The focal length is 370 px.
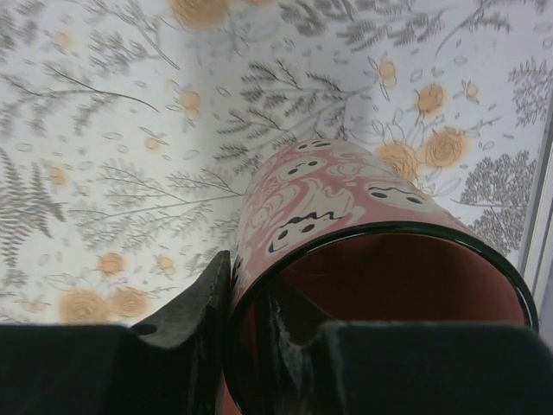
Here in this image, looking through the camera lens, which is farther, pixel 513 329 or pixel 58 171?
pixel 58 171

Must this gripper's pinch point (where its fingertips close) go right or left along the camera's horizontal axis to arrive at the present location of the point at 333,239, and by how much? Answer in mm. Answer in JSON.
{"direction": "right", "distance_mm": 28}

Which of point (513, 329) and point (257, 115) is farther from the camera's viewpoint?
point (257, 115)

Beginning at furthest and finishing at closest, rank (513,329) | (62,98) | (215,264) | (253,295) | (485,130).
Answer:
(485,130) → (62,98) → (215,264) → (253,295) → (513,329)

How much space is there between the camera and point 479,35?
26.5 centimetres

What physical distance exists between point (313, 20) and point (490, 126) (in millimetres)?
151

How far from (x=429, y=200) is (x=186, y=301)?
3.20 inches

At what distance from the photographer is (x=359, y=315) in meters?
0.17

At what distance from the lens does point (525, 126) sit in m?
0.29

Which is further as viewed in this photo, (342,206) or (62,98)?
(62,98)

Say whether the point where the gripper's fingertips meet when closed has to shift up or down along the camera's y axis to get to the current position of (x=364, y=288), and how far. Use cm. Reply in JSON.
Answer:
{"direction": "down", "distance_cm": 2.0}

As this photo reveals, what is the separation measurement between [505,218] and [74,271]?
0.35 metres

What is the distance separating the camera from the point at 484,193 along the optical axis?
11.95 inches

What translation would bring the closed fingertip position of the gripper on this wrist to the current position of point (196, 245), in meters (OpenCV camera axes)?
(-0.051, 0.010, 0.148)

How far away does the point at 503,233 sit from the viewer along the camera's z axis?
0.32 metres

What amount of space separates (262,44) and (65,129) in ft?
0.50

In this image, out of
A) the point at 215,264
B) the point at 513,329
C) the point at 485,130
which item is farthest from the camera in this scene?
the point at 485,130

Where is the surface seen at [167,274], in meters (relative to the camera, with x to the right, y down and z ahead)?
(-0.091, 0.055, 0.302)

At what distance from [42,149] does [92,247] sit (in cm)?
8.4

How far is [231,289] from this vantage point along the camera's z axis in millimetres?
119

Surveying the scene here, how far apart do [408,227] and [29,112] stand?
271 mm

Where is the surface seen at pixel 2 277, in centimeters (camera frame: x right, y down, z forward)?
(-22.9, 5.9, 29.0)

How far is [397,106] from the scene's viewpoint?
10.84 inches

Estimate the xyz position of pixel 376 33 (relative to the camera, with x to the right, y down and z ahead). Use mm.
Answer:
(66, -117, 258)

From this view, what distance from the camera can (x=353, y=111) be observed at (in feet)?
0.90

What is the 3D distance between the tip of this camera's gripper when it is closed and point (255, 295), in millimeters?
48

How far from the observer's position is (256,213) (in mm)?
145
